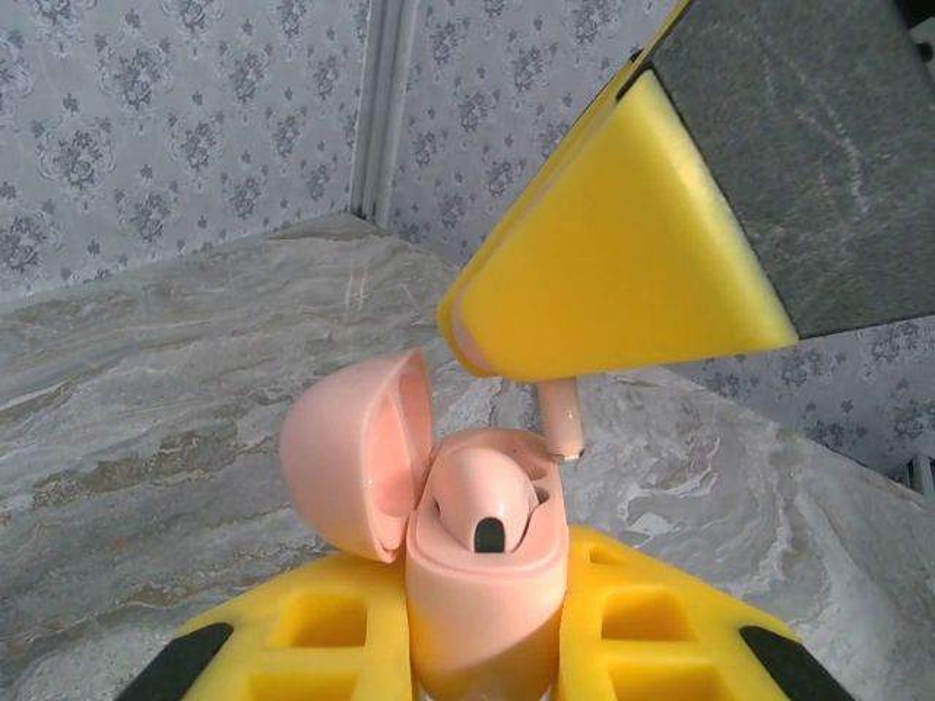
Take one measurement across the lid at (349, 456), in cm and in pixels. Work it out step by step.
Real size ≈ 2.0 cm
Edges: (281, 456), (430, 456)
Size in pixels = 430 - 281 = 149 px
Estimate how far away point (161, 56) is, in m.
0.51
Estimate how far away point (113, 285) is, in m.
0.51
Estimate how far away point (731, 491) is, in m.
0.47
